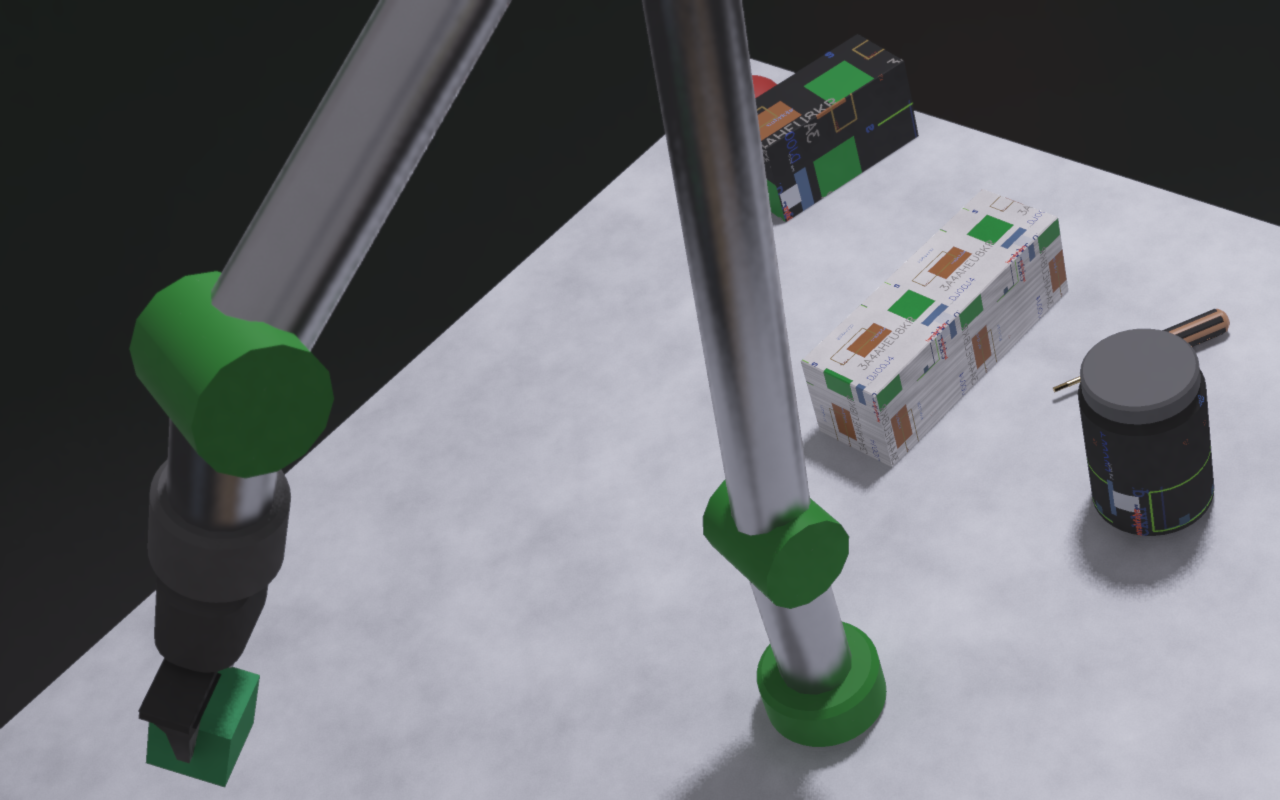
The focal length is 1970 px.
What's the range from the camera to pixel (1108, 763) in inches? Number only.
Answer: 43.9
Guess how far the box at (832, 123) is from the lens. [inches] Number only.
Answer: 58.8
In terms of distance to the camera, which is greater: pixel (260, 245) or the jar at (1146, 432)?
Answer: jar at (1146, 432)
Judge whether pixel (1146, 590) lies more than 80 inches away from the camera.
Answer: No
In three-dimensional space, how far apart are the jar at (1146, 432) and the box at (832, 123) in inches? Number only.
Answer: 17.3
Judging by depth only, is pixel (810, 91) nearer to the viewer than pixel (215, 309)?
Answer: No
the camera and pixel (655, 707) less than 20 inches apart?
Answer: No
